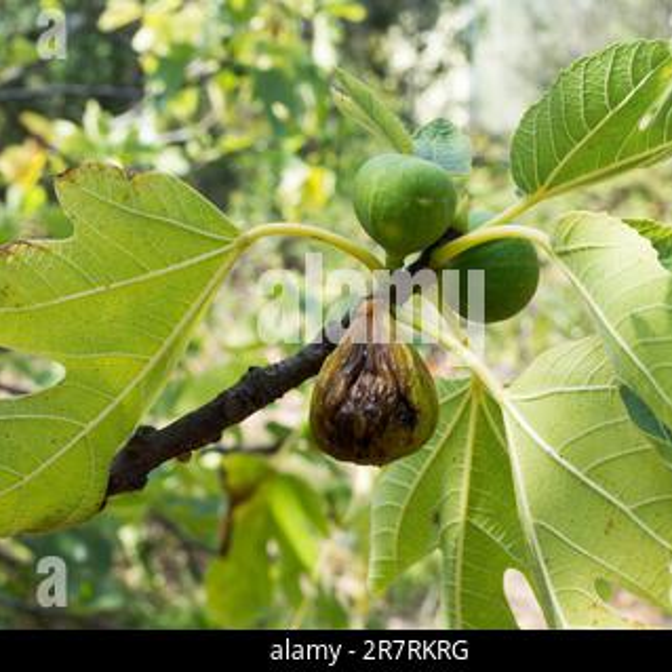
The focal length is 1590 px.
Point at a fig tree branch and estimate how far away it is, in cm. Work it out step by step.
Pixel: (232, 403)
Edges: (106, 496), (451, 234)
Apparent size = sqrt((451 - 106)^2 + (496 - 234)^2) = 433 px
Actual size: about 13.0 cm
Distance from the camera = focal length * actual size / apparent size = 1590 * 13.0 / 433 = 47.7 cm
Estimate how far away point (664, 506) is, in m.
0.469
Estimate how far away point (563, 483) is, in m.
0.491
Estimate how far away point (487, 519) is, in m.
0.548
